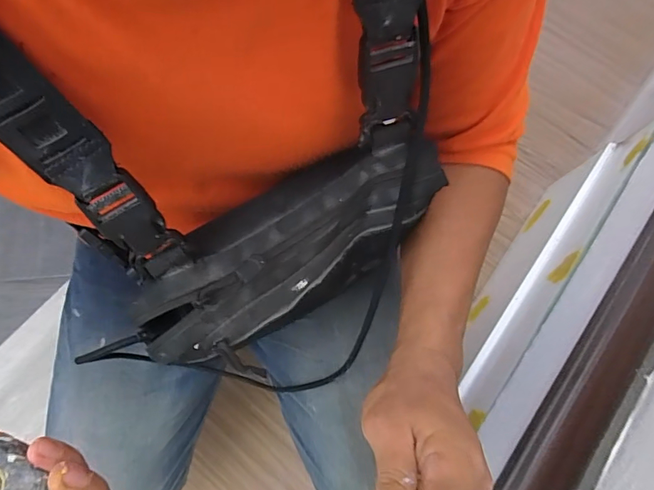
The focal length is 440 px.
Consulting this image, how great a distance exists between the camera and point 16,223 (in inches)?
30.29

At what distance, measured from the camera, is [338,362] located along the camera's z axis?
0.42 meters

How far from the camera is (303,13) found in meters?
0.22

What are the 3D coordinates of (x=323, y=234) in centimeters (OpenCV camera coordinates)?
(-0.3, -0.7, 29.7)

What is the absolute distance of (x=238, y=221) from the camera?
0.29 meters

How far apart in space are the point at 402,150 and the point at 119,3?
0.18 m

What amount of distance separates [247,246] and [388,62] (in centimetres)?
13.9

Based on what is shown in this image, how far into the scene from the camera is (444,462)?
0.758 feet

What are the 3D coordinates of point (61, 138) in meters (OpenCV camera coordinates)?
(-0.128, -0.052, 0.201)

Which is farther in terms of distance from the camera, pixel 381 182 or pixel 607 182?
pixel 607 182

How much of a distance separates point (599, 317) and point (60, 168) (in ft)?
1.52

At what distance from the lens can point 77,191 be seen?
21.9cm

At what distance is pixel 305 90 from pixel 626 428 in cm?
30.7

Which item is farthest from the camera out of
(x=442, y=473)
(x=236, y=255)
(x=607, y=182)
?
(x=607, y=182)

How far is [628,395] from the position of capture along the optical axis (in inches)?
12.83

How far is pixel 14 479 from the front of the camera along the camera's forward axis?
0.20 meters

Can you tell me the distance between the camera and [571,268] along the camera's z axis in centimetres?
57.9

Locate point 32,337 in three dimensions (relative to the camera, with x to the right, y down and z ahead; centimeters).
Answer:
(-50.8, 16.0, 71.6)

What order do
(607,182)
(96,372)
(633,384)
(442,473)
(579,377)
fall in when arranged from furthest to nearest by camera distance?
1. (607,182)
2. (96,372)
3. (579,377)
4. (633,384)
5. (442,473)

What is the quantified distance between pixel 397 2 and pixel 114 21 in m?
0.14

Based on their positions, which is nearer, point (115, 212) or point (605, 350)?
point (115, 212)

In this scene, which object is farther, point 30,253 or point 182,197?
point 30,253

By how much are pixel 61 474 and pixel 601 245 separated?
580mm
